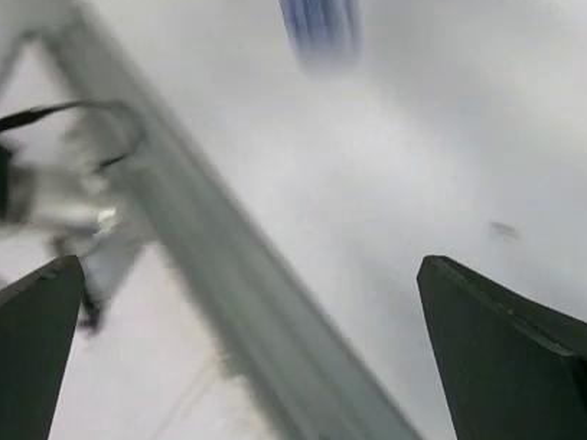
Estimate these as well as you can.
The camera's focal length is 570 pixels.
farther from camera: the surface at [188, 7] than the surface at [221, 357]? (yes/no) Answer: Yes.
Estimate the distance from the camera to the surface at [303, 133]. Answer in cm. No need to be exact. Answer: 40 cm.
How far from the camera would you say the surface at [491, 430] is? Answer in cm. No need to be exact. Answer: 10 cm.
